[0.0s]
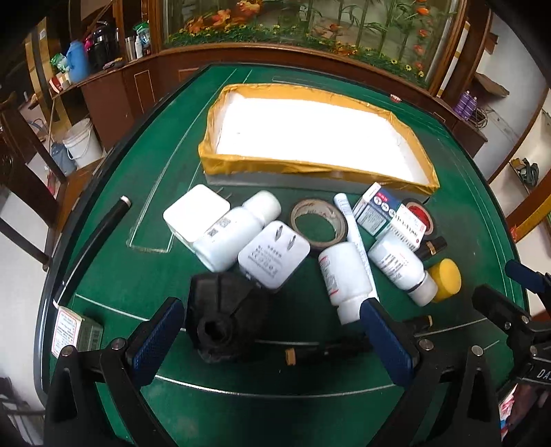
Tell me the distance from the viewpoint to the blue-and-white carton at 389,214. 17.6 cm or so.
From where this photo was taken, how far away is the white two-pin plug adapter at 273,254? It's about 15.4 cm away.
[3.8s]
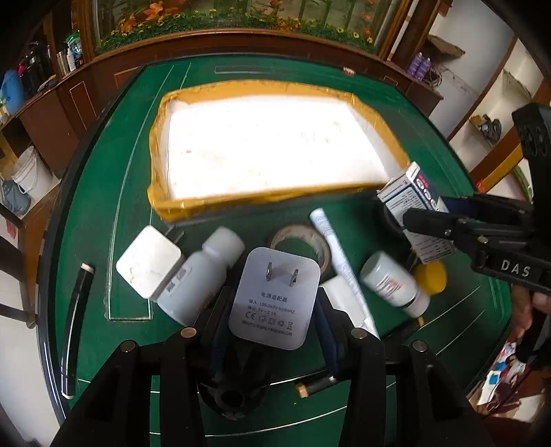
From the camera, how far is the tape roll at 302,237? 18.8 cm.
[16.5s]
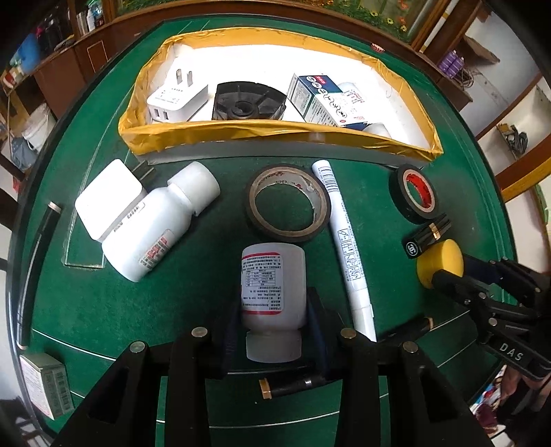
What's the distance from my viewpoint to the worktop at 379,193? Looks like 16.5 cm.
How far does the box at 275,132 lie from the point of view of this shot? About 11.6 cm.
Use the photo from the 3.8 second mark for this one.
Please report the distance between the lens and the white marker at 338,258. Approximately 17.9 cm.
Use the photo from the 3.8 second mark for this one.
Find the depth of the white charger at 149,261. I'd say 14.0 cm.
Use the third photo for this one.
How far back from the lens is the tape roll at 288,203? Estimated at 14.1 cm.
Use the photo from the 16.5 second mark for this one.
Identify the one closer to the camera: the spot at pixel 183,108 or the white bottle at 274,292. It looks like the white bottle at 274,292 is nearer.
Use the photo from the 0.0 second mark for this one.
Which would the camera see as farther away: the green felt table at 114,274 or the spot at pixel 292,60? The spot at pixel 292,60 is farther.
